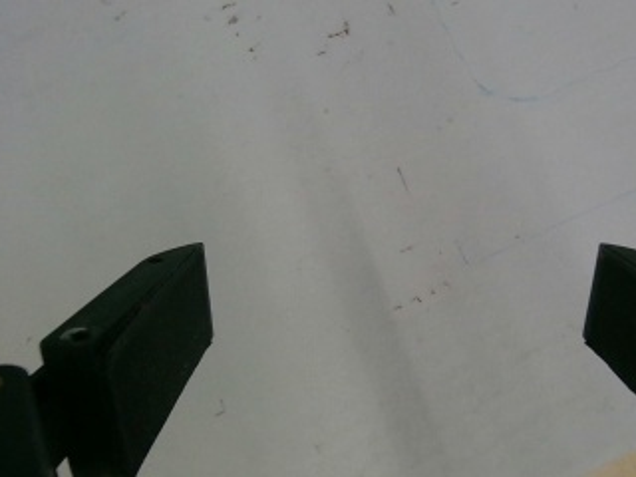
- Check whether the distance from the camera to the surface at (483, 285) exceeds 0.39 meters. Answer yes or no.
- No.
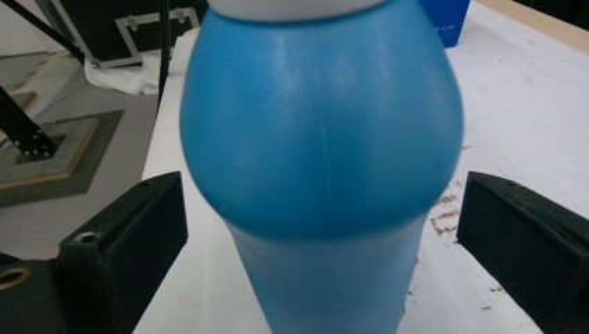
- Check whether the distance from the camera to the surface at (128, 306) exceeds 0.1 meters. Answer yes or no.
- No.
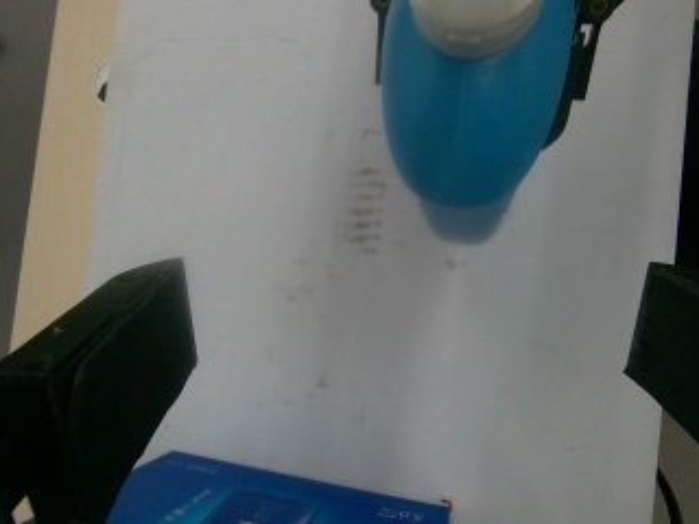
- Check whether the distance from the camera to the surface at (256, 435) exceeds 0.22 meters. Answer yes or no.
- Yes.
